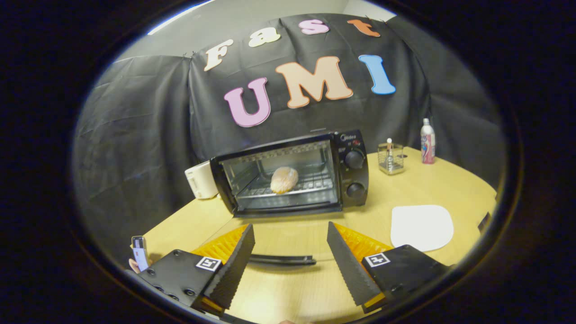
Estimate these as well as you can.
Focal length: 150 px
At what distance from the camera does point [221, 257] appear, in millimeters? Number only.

76

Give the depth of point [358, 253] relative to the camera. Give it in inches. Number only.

3.2

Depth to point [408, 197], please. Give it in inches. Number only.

11.2

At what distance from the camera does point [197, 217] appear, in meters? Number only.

0.407

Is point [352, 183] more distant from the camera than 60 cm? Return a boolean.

False

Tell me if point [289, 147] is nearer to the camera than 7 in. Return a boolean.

False

